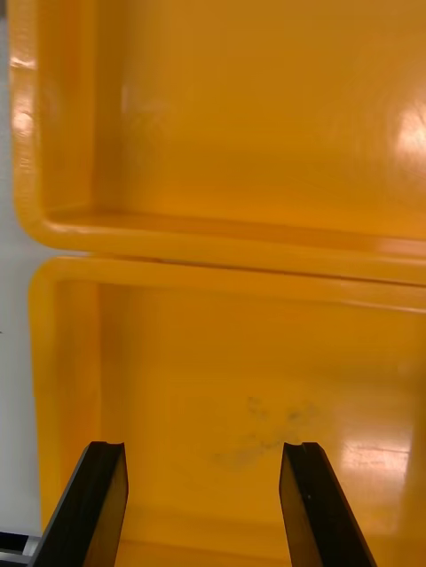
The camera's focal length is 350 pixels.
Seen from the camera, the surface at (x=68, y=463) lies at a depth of 9.7 inches.
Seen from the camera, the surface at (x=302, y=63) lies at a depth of 8.7 inches.
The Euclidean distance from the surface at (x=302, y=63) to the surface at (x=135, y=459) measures 13.0 inches.
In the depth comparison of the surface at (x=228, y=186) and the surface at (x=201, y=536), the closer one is the surface at (x=228, y=186).
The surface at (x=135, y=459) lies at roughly 12.0 inches from the camera.
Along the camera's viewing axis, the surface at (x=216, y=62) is 8.8 inches out.
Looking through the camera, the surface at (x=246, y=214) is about 9.7 inches away.
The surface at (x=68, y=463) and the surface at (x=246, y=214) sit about 8.5 inches from each other.
